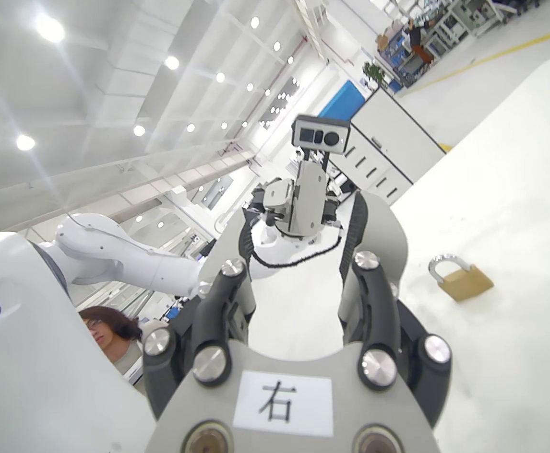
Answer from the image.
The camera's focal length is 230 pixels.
Find the distance between the padlock at (x=460, y=281) and the camera. -> 9.2 inches
camera to the surface at (x=366, y=397) distance pls -> 2.4 inches
Estimate the true distance between the surface at (x=60, y=262) and the padlock at (x=460, y=281). -> 24.6 inches
how far is it the surface at (x=366, y=397) to the surface at (x=198, y=301) -> 2.7 inches
Straight-line distance, the surface at (x=252, y=444) to the surface at (x=268, y=350)? -> 19.1 inches
Estimate depth: the surface at (x=244, y=168). -> 278.2 inches
Give the 3D distance separating the surface at (x=244, y=168) and the surface at (x=274, y=106). -> 81.3 inches
